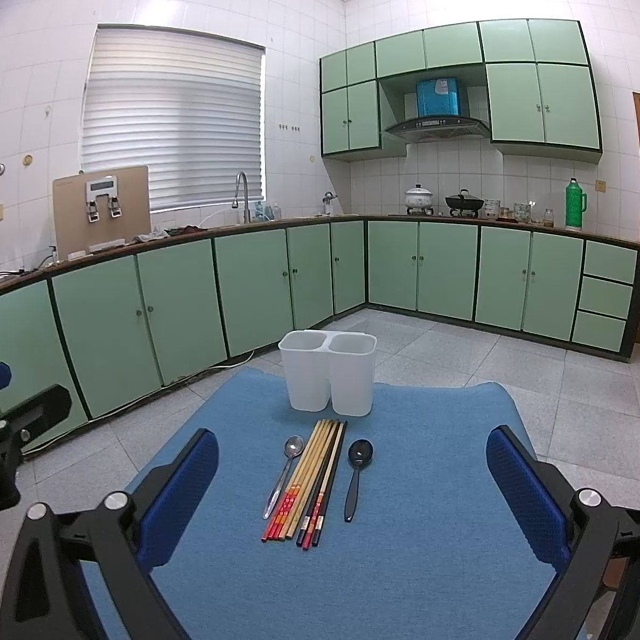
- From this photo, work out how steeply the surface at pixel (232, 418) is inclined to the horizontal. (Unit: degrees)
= 0
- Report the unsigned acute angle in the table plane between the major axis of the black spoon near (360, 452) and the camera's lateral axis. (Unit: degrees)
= 69
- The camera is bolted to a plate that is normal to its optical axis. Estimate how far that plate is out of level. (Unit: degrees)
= 72
